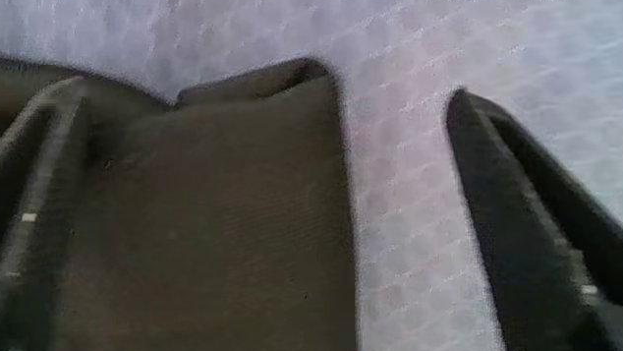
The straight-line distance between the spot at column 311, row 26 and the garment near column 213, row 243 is 61mm.
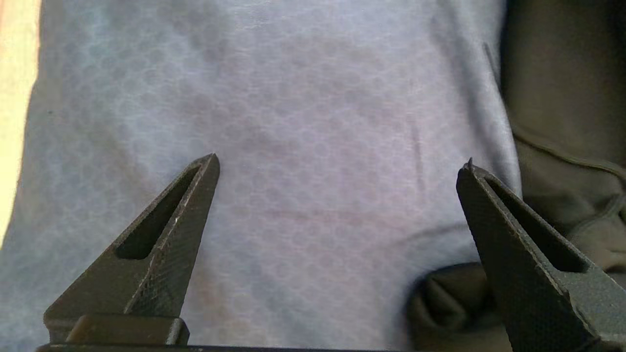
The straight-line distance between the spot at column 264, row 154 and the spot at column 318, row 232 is 40mm.
